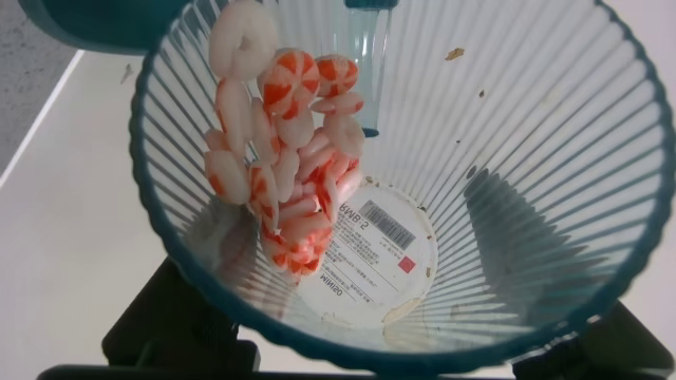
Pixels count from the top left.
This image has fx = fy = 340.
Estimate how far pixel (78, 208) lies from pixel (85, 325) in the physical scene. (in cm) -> ~11.5 cm
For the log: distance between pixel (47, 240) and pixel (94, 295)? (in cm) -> ~7.5 cm
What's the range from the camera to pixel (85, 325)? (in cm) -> ~33.3 cm
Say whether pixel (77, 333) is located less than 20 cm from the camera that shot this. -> Nope
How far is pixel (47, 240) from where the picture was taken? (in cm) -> ~33.9 cm
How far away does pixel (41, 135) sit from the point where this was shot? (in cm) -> ~32.9 cm
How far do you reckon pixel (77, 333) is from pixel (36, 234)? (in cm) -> ~10.7 cm
